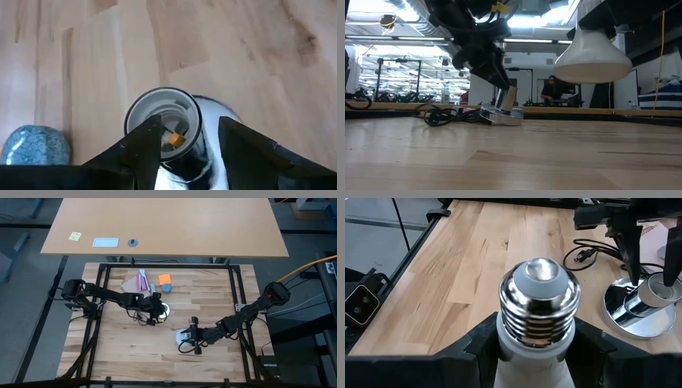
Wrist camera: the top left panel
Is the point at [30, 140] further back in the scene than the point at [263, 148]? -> Yes.
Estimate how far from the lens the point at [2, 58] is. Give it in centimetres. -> 30.3 centimeters.
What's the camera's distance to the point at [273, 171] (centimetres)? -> 5.8 centimeters.
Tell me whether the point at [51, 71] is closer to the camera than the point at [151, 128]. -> No.
